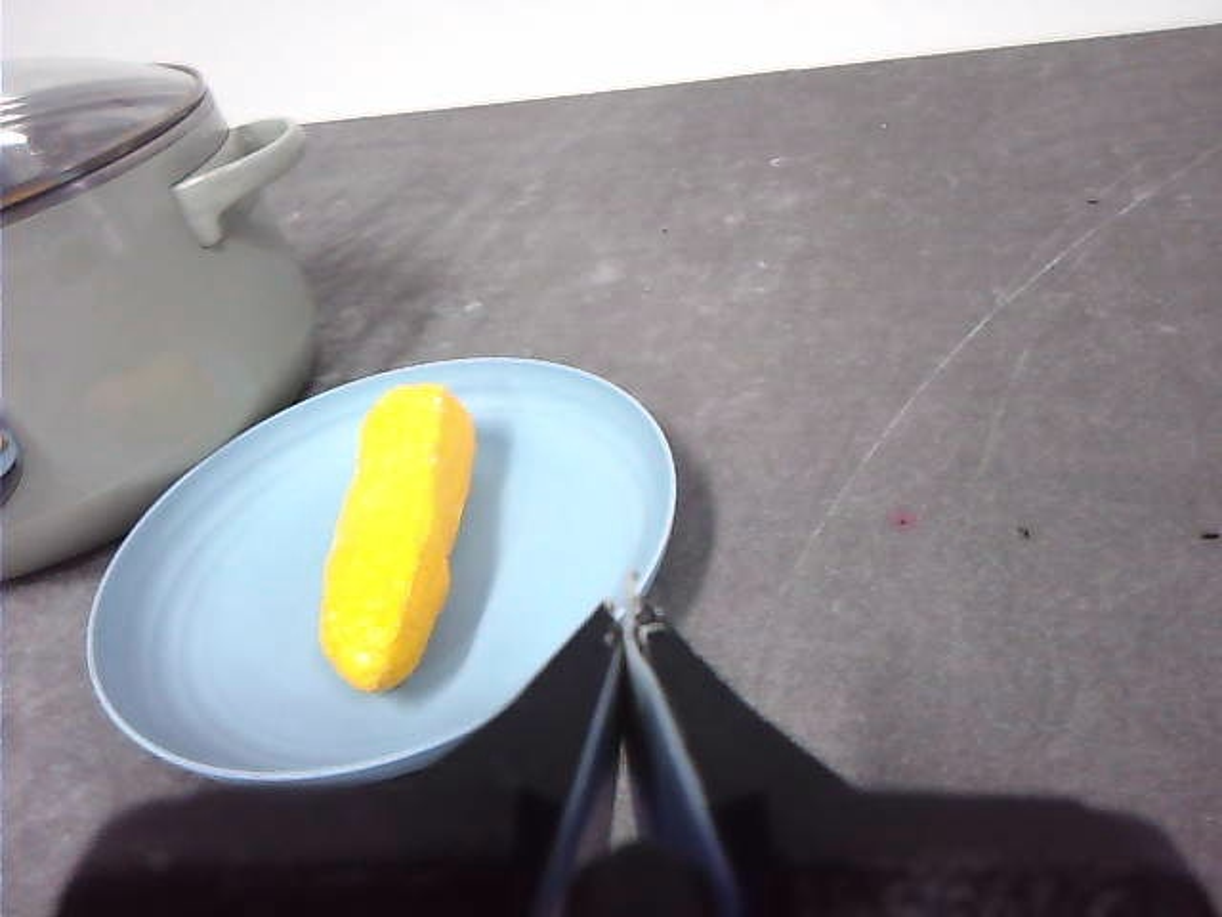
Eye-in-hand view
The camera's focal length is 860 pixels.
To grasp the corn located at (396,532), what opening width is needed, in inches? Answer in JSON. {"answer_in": 1.6}
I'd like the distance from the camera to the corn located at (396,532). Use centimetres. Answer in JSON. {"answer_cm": 27.3}
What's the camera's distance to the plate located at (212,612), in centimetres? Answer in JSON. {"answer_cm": 30.4}
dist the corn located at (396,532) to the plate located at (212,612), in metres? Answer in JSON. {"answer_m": 0.084}
